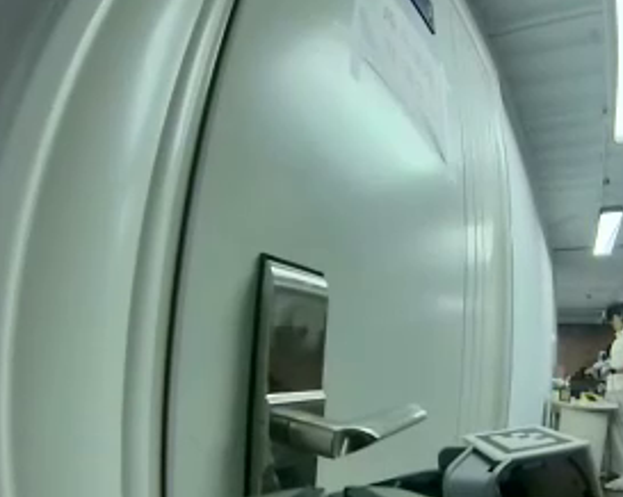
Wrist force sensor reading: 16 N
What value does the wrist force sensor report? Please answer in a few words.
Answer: 16 N
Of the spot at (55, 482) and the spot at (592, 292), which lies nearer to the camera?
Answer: The spot at (55, 482).
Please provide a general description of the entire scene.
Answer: A pale door with a shiny metal lever handle and backplate fills most of the view, and a sheet of paper is fixed to its upper part. Part of a dark device bearing a black-and-white square marker is visible at the bottom edge. On the right, the room extends into the background beneath bright ceiling lights, where a person stands near a light-coloured table or container.
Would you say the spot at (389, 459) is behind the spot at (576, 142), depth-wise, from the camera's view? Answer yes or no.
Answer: No.
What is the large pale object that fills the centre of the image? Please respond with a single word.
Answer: Door
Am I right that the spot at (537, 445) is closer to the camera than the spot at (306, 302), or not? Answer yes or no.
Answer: Yes.
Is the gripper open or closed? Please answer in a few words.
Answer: It cannot be clearly determined.
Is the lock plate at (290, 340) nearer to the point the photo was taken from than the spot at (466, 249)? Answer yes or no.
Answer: Yes.
